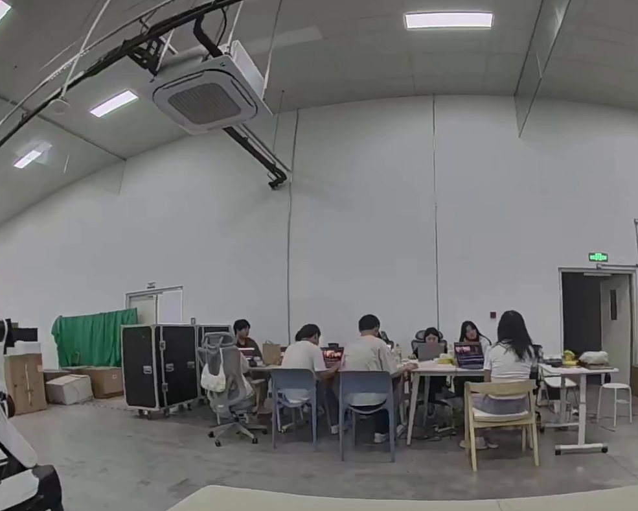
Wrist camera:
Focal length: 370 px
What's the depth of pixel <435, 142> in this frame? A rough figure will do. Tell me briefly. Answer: It's about 6.3 m away.
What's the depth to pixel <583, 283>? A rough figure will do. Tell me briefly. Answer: Its depth is about 5.6 m.
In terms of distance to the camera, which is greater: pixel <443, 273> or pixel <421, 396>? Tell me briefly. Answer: Pixel <443, 273> is further.
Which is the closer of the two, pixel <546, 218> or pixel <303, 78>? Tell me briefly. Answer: I'd say pixel <546, 218>.
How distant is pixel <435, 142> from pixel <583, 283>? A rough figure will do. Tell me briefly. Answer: 3.8 m
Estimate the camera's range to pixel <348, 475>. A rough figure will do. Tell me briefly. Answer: That's 2.5 m.
